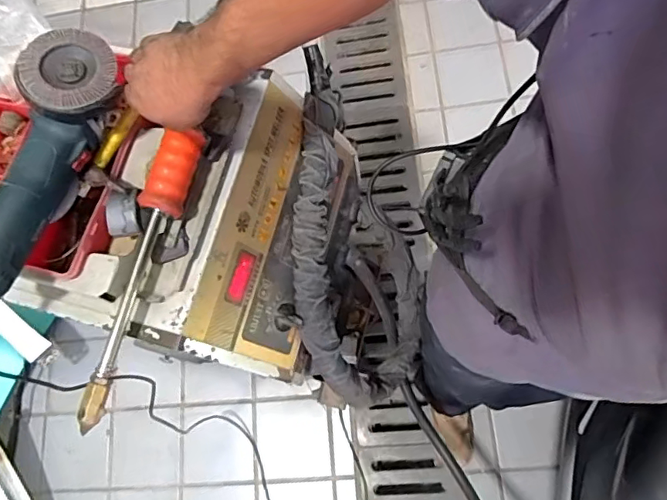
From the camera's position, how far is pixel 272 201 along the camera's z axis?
687 millimetres

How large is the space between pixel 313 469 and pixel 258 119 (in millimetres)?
1030

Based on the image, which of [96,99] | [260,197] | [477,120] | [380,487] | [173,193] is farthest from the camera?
[477,120]

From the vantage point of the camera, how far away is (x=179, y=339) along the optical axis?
1.921ft

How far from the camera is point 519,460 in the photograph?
4.362 ft

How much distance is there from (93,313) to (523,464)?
3.759ft

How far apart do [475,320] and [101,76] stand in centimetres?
48.8

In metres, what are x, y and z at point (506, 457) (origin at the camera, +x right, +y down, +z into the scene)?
(0.442, 0.529, 1.342)

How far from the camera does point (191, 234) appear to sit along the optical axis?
0.62 m

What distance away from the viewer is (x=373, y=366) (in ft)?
2.95

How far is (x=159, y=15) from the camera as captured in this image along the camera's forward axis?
1.83m

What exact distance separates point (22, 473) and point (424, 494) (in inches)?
41.86

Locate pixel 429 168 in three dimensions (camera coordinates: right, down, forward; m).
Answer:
(0.287, -0.244, 1.566)

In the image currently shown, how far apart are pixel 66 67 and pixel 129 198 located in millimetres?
151

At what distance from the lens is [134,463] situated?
1.39m

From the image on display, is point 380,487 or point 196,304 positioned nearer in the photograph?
point 196,304

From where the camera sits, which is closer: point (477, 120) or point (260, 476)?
point (260, 476)

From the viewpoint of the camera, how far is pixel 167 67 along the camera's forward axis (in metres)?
0.48

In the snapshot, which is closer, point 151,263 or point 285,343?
point 151,263

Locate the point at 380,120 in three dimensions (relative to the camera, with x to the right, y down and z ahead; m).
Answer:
(0.147, -0.408, 1.641)

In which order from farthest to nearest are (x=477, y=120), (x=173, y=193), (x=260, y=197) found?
(x=477, y=120) → (x=260, y=197) → (x=173, y=193)

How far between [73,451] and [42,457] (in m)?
0.08

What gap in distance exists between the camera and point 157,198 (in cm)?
58.2
